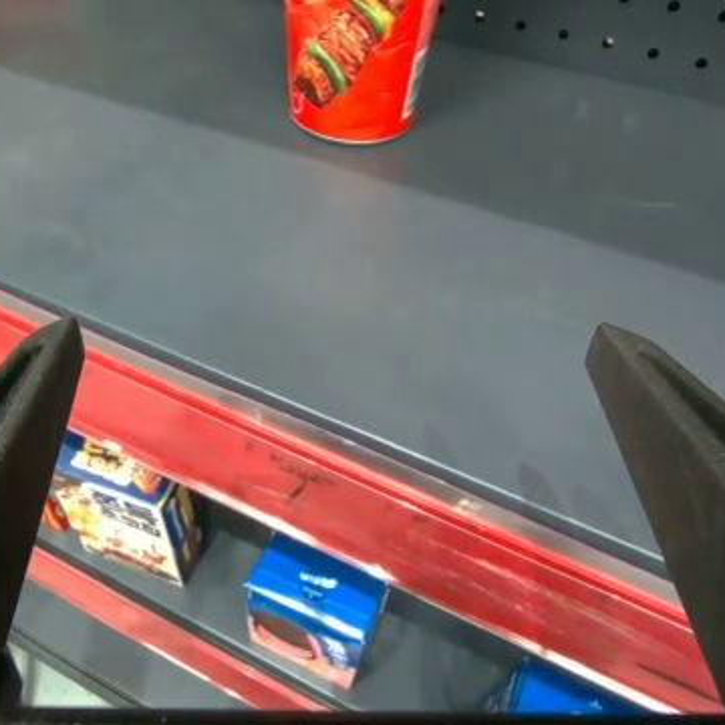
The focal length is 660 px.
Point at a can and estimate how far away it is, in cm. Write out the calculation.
Location: (357, 39)
Edges: (288, 72), (421, 72)
Size in the image = 421 - 288 = 133 px
Physical size: about 6.3 cm
Depth = focal length * physical size / size in the image = 660 * 6.3 / 133 = 31.3 cm
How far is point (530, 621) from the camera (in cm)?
21.6
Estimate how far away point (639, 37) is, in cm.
35.0
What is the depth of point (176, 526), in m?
0.514
